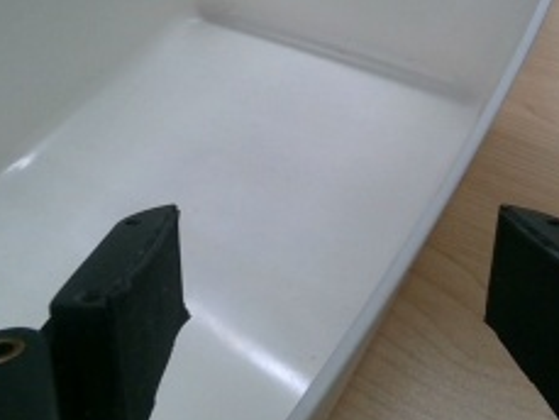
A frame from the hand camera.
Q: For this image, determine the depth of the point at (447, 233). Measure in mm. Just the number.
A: 212
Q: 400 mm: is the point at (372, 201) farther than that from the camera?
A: No.
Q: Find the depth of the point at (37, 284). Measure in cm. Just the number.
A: 21.0
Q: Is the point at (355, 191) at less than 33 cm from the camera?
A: Yes.
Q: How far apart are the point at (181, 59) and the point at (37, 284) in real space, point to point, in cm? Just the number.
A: 14.4
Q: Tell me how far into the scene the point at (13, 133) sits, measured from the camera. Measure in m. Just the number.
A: 0.248
